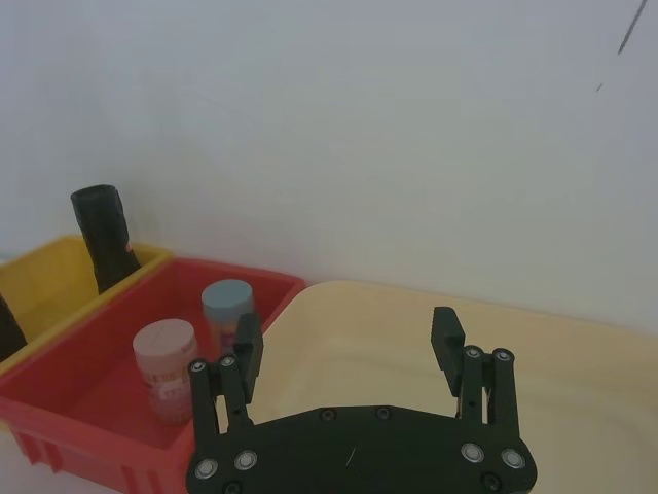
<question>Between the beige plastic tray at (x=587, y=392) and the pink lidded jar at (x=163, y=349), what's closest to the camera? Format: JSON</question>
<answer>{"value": "pink lidded jar"}</answer>
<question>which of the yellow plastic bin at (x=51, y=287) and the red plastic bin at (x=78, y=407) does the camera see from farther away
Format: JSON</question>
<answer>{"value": "yellow plastic bin"}</answer>
